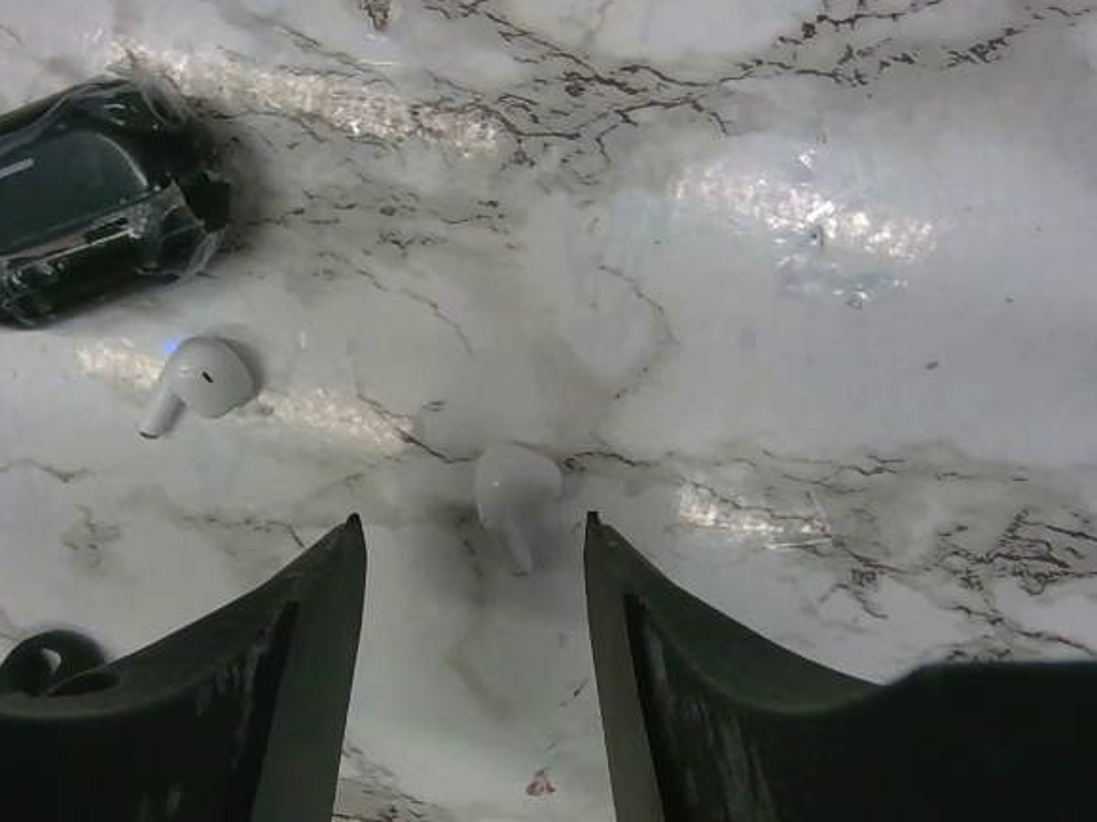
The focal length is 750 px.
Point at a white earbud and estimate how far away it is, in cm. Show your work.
Pixel: (205, 377)
Opposite edges: (177, 348), (197, 411)
Size in the image = sqrt((197 - 177)^2 + (411 - 348)^2) = 66 px
Actual size: about 1.4 cm
Depth = focal length * actual size / size in the image = 750 * 1.4 / 66 = 15.9 cm
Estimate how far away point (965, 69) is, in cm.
13.9
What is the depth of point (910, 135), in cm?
14.3
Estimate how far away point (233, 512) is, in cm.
18.0
